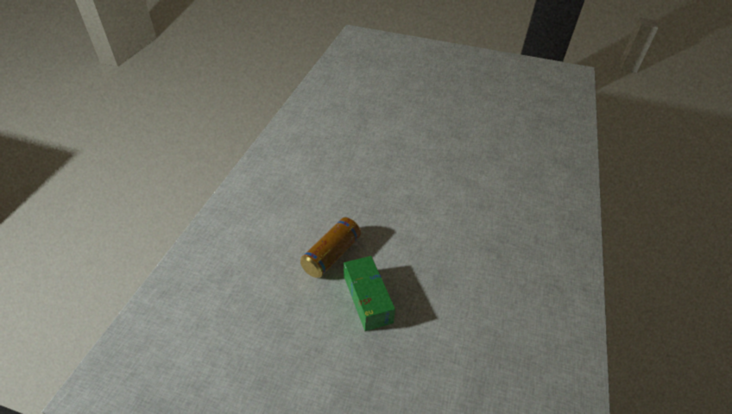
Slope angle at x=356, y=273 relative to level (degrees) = 0
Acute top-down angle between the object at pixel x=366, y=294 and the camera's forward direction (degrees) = 21
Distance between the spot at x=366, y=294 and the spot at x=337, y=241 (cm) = 13.0
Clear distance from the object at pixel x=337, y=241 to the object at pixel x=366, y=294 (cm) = 2.6
